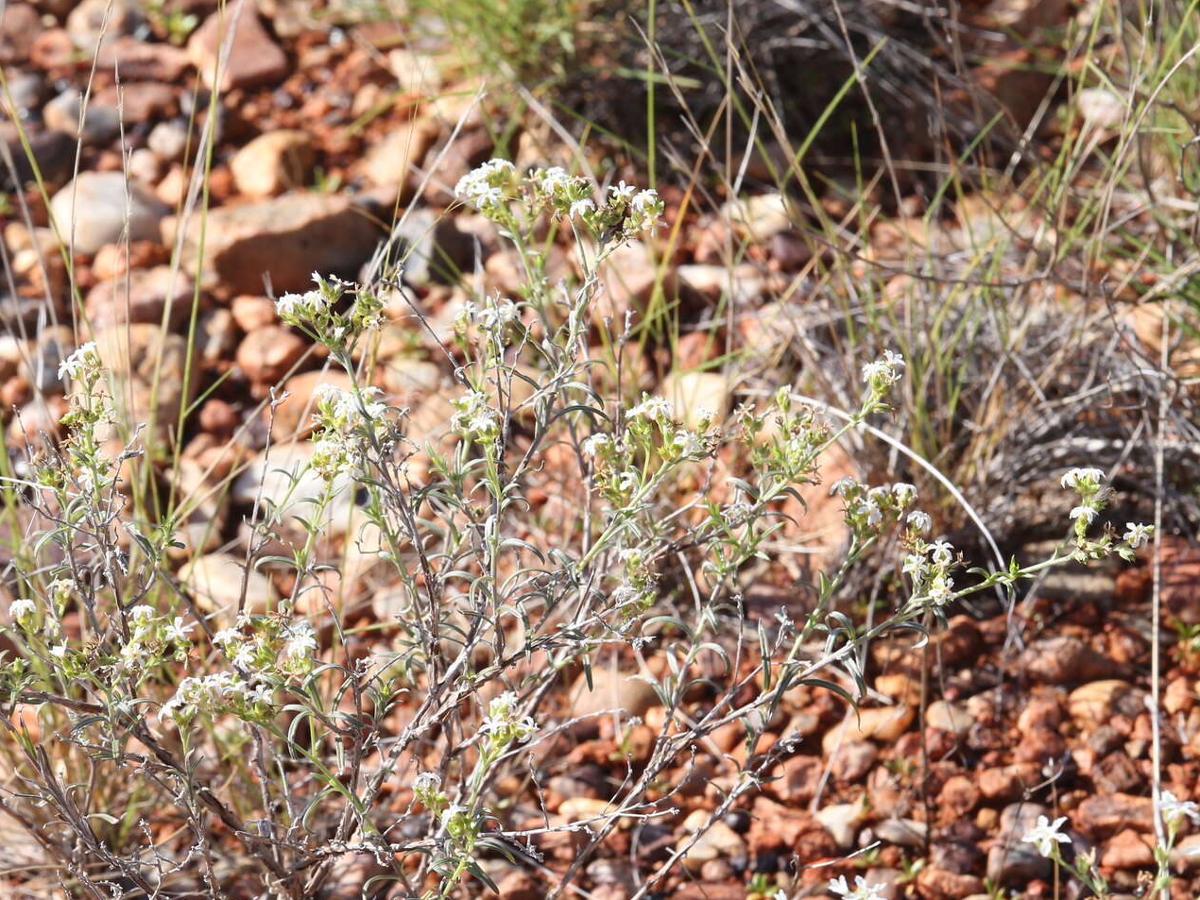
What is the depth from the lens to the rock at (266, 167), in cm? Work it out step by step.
Opposite edges: (228, 163), (314, 163)
Physical size across the view ≈ 19.0 cm
Size in the image = 314 − 228 = 86 px
Focal length ≈ 1680 px
Depth = focal length × physical size ÷ size in the image = 1680 × 19.0 ÷ 86 = 371.2 cm
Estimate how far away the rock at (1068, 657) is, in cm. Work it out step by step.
Opposite edges: (1023, 675), (1111, 659)
Physical size across the view ≈ 14.5 cm
Size in the image = √((1111 − 1023)² + (675 − 659)²) = 89 px
Depth = focal length × physical size ÷ size in the image = 1680 × 14.5 ÷ 89 = 273.7 cm
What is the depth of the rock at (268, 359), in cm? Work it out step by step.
Opposite edges: (244, 377), (301, 334)
Physical size across the view ≈ 14.2 cm
Size in the image = √((301 − 244)² + (377 − 334)²) = 71 px
Depth = focal length × physical size ÷ size in the image = 1680 × 14.2 ÷ 71 = 336.0 cm
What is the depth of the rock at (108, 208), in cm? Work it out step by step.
Opposite edges: (49, 211), (166, 211)
Physical size across the view ≈ 25.5 cm
Size in the image = 166 − 49 = 117 px
Depth = focal length × physical size ÷ size in the image = 1680 × 25.5 ÷ 117 = 366.2 cm
